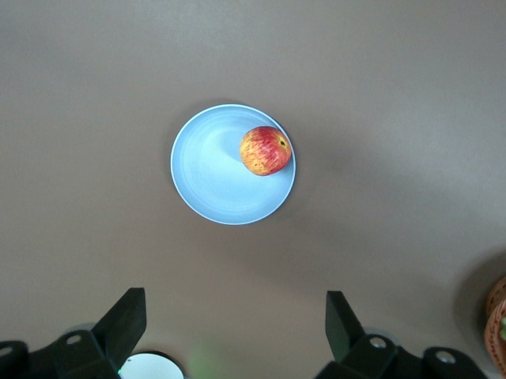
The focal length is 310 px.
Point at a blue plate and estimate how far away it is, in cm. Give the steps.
Location: (211, 178)
Edge pixels: (233, 104), (233, 224)
Size in the image = 224 − 104 = 120 px
Physical size ≈ 19.9 cm
Distance from the camera = focal length × physical size ÷ size in the image = 310 × 19.9 ÷ 120 = 51.4 cm
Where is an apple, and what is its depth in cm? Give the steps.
Location: (264, 148)
Edge pixels: (242, 161), (287, 139)
Size in the image = √((287 − 242)² + (161 − 139)²) = 50 px
Physical size ≈ 7.3 cm
Distance from the camera = focal length × physical size ÷ size in the image = 310 × 7.3 ÷ 50 = 45.3 cm
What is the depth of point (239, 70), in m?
0.464
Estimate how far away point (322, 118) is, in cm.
48.5
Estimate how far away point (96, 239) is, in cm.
57.5
